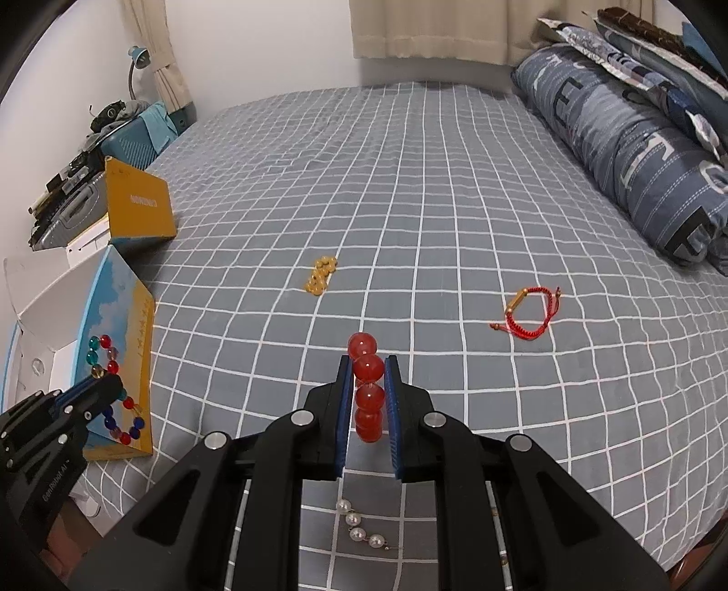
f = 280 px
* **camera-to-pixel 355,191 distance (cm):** 45.9
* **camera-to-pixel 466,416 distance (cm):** 21.0
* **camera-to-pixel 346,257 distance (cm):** 34.4
